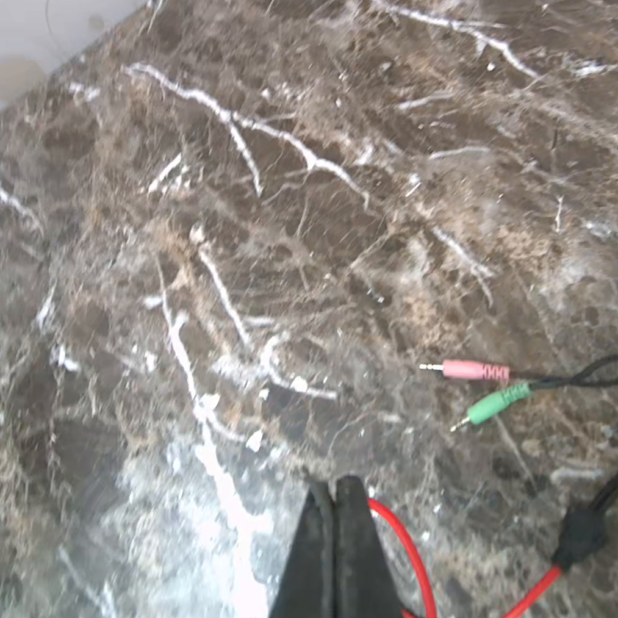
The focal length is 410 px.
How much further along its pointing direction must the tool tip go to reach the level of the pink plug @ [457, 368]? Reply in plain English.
Along the gripper's pointing direction, the pink plug @ [457, 368] lies ahead of the fingertips by 122 mm.
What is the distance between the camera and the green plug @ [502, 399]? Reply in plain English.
From the lens, the green plug @ [502, 399] is about 220 mm away.
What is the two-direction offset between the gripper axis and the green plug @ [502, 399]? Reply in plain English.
Aligning the claw with the green plug @ [502, 399] in the gripper frame takes 91 mm right and 71 mm down.
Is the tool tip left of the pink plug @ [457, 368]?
Yes.
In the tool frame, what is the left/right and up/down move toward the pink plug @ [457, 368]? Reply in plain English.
To line the gripper up with the pink plug @ [457, 368] in its own frame, it should move 71 mm right and 67 mm down.
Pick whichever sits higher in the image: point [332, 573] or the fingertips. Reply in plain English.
In the image, the fingertips appear higher than point [332, 573].
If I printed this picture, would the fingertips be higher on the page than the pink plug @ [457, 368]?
No.
